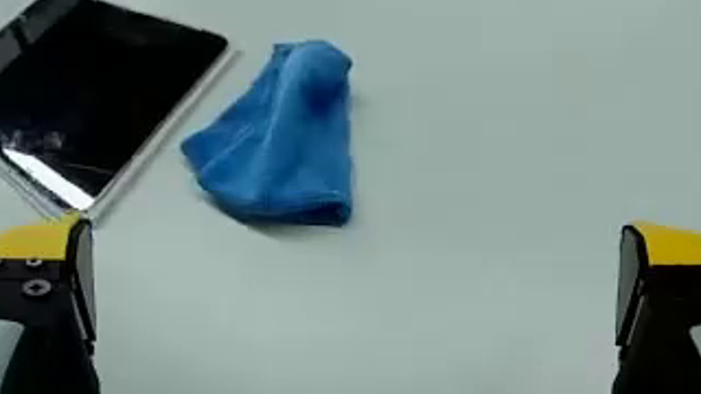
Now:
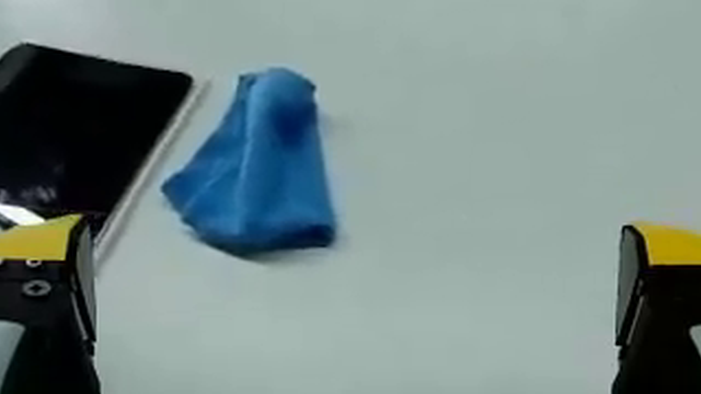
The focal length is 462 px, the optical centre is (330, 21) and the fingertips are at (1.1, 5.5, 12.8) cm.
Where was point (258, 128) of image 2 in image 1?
[288, 98]
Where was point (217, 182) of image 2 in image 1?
[238, 148]
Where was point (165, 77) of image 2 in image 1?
[200, 38]
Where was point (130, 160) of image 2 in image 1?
[151, 117]
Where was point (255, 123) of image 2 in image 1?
[285, 93]
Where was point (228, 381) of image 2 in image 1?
[222, 355]
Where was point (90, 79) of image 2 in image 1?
[123, 34]
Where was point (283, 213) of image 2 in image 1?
[301, 186]
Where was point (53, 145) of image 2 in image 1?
[75, 95]
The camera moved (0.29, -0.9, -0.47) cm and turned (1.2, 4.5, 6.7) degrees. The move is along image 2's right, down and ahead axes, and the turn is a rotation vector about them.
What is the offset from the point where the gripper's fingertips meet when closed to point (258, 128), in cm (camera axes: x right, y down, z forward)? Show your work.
Same point in image 1: (288, 98)
Lens distortion: too large to triangulate
Estimated depth ≈ 23.5 cm
Right of the camera ≈ -3.8 cm
Down from the camera ≈ 5.6 cm
From the fingertips = (right, down, depth) − fingertips = (-3.8, 5.6, 23.5) − (1.1, 5.5, 12.8) = (-4.9, 0.1, 10.7) cm
Would the fingertips close on that exact spot? no
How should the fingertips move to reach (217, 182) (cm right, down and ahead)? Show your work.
Same point in image 1: (238, 148)
Lens distortion: too large to triangulate
Estimated depth ≈ 22.1 cm
Right of the camera ≈ -5.8 cm
Down from the camera ≈ 8.3 cm
From the fingertips = (right, down, depth) − fingertips = (-5.8, 8.3, 22.1) − (1.1, 5.5, 12.8) = (-6.9, 2.8, 9.3) cm
Would the fingertips close on that exact spot? no
